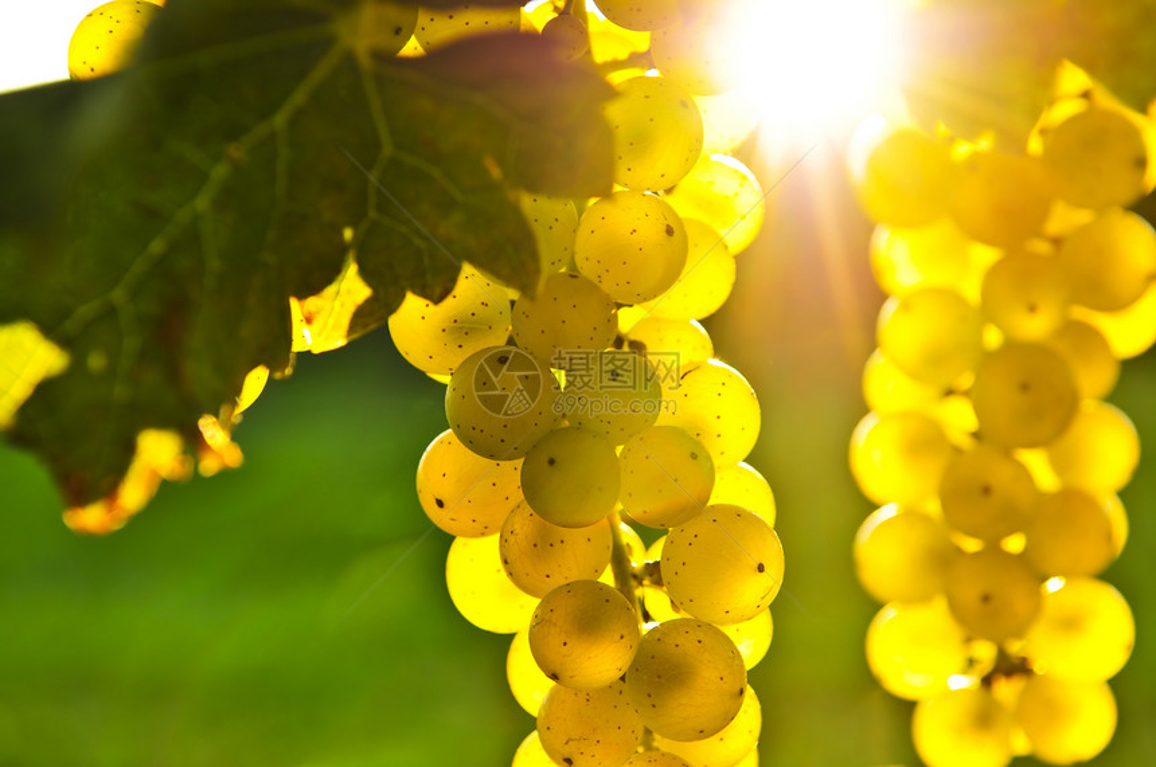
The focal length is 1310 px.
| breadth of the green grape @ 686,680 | 0.6in |
